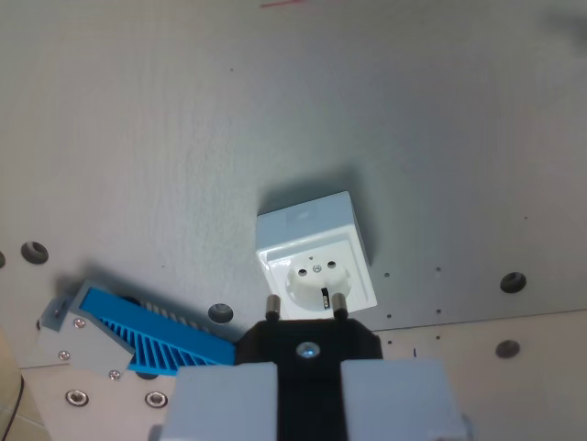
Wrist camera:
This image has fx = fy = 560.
Input: From the camera, how far is the spot at pixel <570, 163>? Roughly is fine. Answer in a sentence.
Output: It's about 14 inches away.
Input: From the camera, how far is the spot at pixel <571, 160>? Roughly is fine. Answer in a sentence.
Output: It's about 14 inches away.
Input: From the camera, how far is the spot at pixel <101, 299>? Roughly is fine. Answer in a sentence.
Output: It's about 15 inches away.
Input: From the camera, how far is the spot at pixel <422, 268>? Roughly is fine. Answer in a sentence.
Output: It's about 15 inches away.
